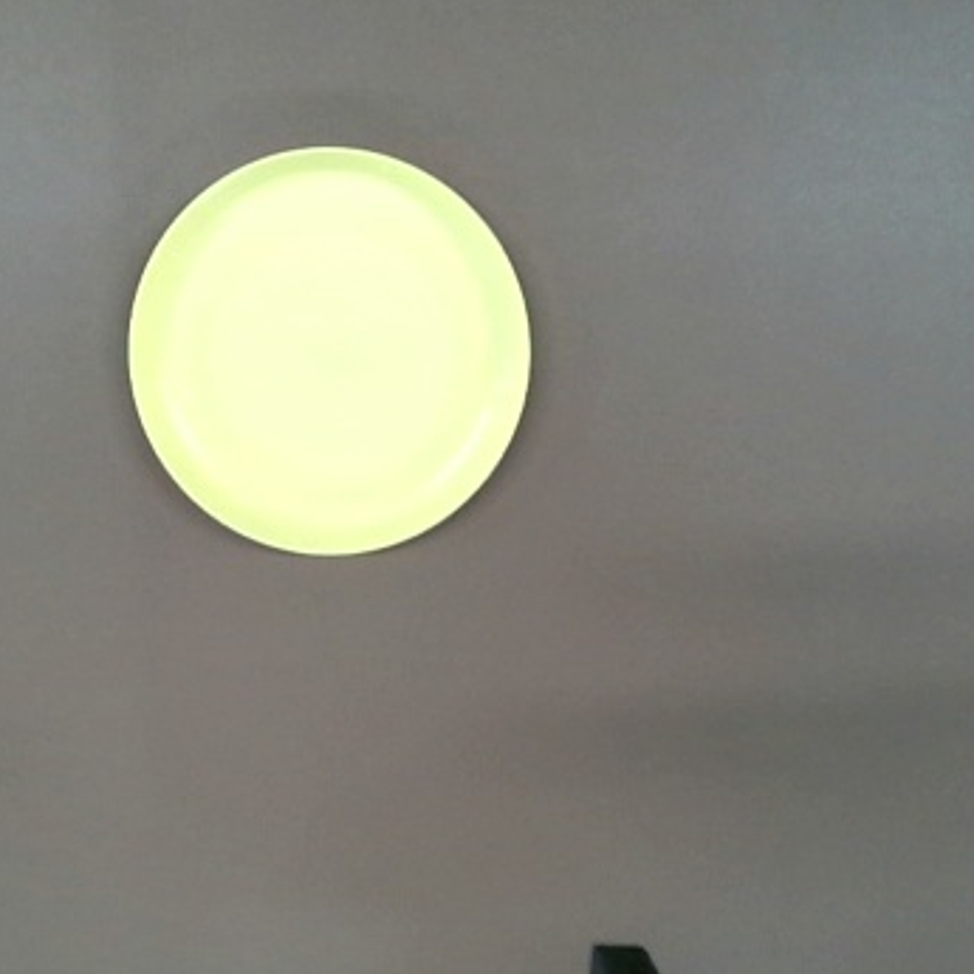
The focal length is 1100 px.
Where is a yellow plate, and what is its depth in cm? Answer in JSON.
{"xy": [331, 351], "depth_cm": 51.7}
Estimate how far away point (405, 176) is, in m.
0.49
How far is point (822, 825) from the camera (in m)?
0.57
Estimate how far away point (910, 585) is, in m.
0.54
